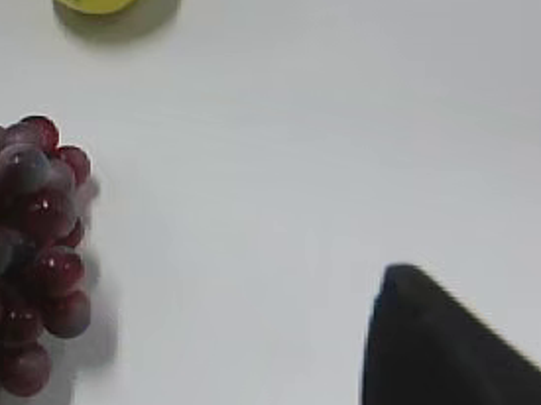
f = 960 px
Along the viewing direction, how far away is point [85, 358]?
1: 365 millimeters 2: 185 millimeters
1

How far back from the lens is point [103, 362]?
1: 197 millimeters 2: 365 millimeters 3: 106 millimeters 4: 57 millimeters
2

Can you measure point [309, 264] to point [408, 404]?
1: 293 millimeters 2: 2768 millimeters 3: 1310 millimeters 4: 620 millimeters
1

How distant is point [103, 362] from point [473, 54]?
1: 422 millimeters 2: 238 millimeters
2

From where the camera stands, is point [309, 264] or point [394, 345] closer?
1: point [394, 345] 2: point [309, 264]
1

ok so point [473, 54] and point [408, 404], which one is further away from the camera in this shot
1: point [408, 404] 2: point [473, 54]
2

